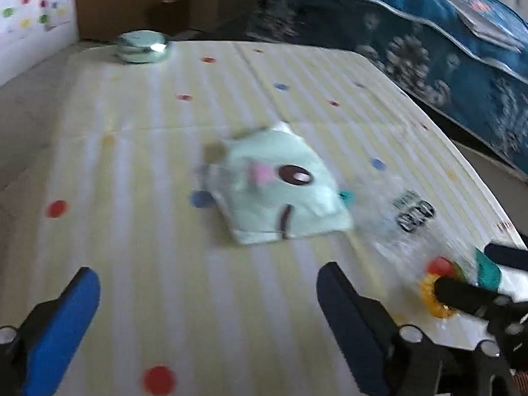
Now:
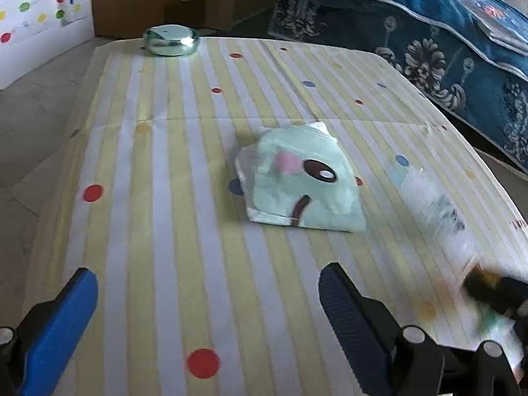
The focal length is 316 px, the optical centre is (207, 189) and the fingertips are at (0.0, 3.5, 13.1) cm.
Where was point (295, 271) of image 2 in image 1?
[257, 285]
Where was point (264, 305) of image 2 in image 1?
[222, 322]
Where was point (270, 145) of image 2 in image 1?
[234, 153]
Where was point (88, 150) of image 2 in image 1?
[54, 165]
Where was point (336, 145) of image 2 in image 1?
[305, 152]
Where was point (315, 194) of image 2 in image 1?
[283, 203]
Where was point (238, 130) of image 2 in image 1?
[205, 139]
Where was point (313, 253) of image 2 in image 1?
[278, 265]
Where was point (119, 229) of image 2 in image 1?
[81, 245]
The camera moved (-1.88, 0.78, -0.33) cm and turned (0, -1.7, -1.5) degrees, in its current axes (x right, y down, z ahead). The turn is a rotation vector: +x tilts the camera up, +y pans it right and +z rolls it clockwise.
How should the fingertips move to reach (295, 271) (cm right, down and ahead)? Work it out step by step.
In image 1: (257, 285)
Lens distortion: too large to triangulate
Depth ≈ 16.5 cm
Right of the camera ≈ 4.8 cm
Down from the camera ≈ 4.5 cm
Offset = (right, down, depth) − fingertips = (4.8, 4.5, 16.5) − (0.0, 3.5, 13.1) = (4.8, 1.0, 3.4) cm
If I closed now, would that point be between the fingertips? no
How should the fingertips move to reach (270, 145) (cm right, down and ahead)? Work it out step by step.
In image 1: (234, 153)
Lens distortion: small
Without the rotation = (234, 153) rotated by (0, 1.7, 1.5) degrees = (244, 154)
Parallax in x = 244 − 270 = -26 px
Pixels from centre = 244 − 207 = 37 px
Depth = (focal length × move right − pixels from centre × move ahead) / parallax = (316 × (-1.88) − 37 × (-0.33)) / (-26) = (-594.08 − (-12.21)) / (-26) = -581.87 / (-26) = 22.4 cm
Right of the camera = (x − centre x) × depth / focal length = (270 − 207) × 22.4 / 316 = 4.5 cm
Down from the camera = (y − centre y) × depth / focal length = (145 − 189) × 22.4 / 316 = -3.1 cm
Offset = (right, down, depth) − fingertips = (4.5, -3.1, 22.4) − (0.0, 3.5, 13.1) = (4.5, -6.6, 9.3) cm
If I closed now, would that point be between the fingertips? no
